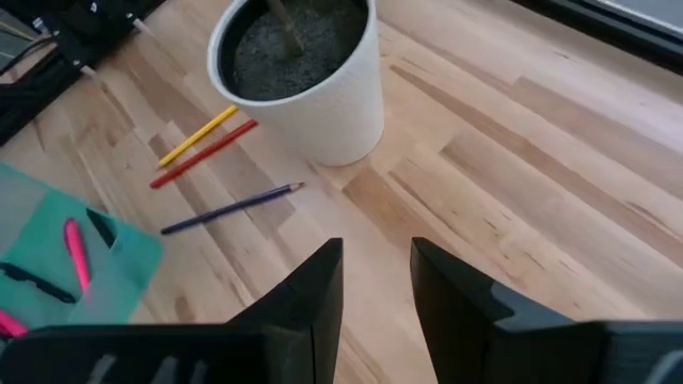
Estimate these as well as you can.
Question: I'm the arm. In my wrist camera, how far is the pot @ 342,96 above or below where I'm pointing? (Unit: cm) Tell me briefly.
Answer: Estimate: 3.4 centimetres up.

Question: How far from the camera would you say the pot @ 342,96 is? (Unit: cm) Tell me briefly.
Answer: Looks like 24.1 centimetres.

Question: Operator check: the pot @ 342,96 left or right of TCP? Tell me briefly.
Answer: I'm going with left.

